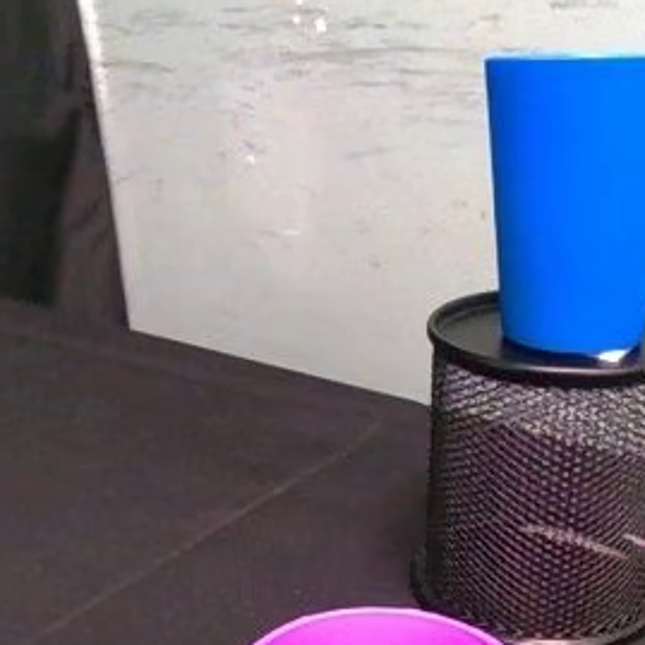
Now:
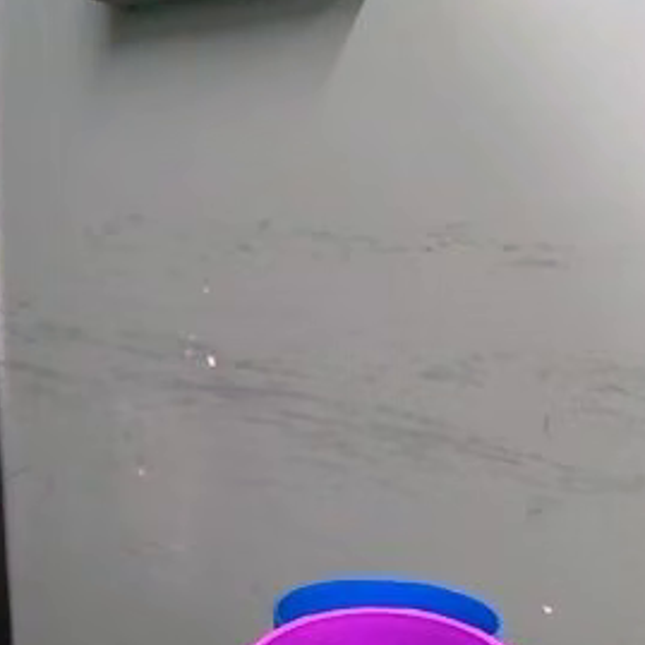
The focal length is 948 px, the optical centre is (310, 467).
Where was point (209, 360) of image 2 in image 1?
[319, 25]
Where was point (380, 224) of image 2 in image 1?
out of view
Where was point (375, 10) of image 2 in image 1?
out of view
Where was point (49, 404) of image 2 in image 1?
[151, 99]
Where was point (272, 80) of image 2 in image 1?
out of view
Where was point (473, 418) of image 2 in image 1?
[606, 45]
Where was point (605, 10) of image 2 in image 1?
out of view
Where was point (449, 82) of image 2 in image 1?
out of view
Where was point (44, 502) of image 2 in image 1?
[154, 205]
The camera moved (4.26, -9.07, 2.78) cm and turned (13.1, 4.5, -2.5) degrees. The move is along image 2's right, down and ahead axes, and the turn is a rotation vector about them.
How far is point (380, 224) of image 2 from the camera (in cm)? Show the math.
In image 1: out of view, so can't triangulate
Estimated depth ≈ 69.8 cm
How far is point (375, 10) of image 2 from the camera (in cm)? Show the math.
In image 1: out of view, so can't triangulate
Estimated depth ≈ 67.3 cm
